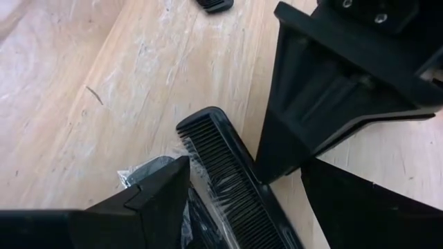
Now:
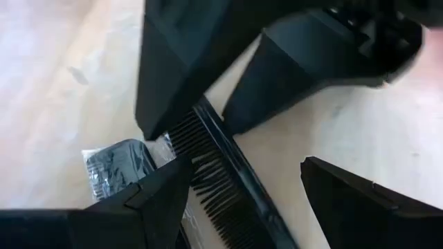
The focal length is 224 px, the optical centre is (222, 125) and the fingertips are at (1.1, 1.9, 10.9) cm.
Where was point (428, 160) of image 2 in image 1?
[420, 183]
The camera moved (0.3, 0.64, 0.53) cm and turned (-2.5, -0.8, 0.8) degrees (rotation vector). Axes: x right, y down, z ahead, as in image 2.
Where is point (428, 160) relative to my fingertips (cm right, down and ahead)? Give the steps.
Match in image 1: (420, 183)
Lens distortion: small
With the camera's turn undone = (420, 183) rotated by (2.5, 0.8, -0.8) degrees = (424, 171)
Disparity in y = 171 − 160 = 11 px
Pixels from centre = 171 − 125 = 46 px
Depth = (focal length × move down − pixels from centre × move ahead) / disparity = (224 × 0.64 − 46 × 0.53) / 11 = (143.36 − 24.38) / 11 = 118.98 / 11 = 10.8 cm
Right of the camera = (x − centre x) × depth / focal length = (428 − 222) × 10.8 / 224 = 9.9 cm
Down from the camera = (y − centre y) × depth / focal length = (160 − 125) × 10.8 / 224 = 1.7 cm
Offset = (right, down, depth) − fingertips = (9.9, 1.7, 10.8) − (1.1, 1.9, 10.9) = (8.8, -0.2, -0.1) cm
Between the fingers? no
